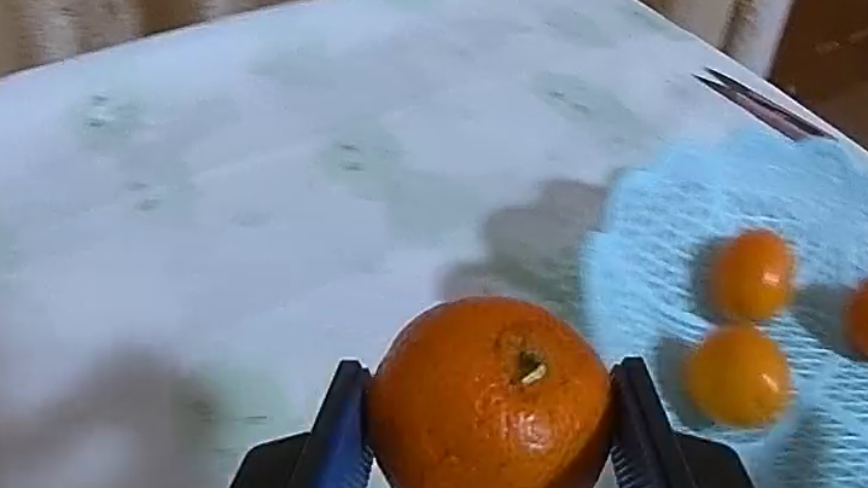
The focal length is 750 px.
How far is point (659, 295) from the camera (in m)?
0.297
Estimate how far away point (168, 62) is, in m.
0.395
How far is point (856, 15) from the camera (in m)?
1.771
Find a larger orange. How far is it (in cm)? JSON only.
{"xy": [488, 404], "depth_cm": 10.2}
